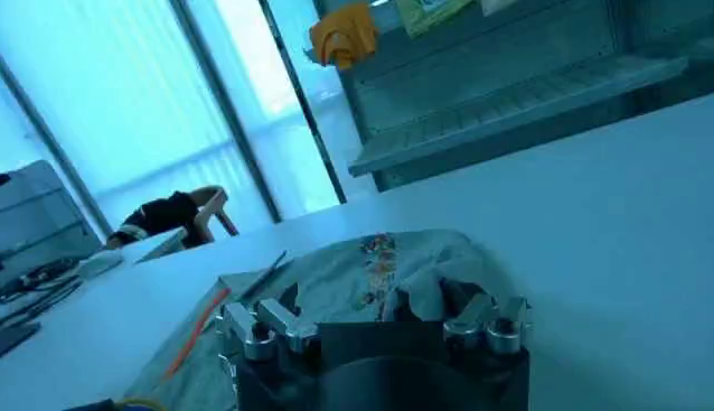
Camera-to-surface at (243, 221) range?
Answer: It's about 2.17 m away.
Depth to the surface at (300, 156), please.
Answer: The camera is 1.93 m from the surface at (300, 156).
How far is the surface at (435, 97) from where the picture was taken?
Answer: Approximately 1.45 m.
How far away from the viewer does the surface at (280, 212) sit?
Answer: About 2.09 m.
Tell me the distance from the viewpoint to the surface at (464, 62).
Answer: Its depth is about 1.39 m.
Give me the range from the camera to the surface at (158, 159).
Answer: About 2.14 m.
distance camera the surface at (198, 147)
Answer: Roughly 2.06 m from the viewpoint.
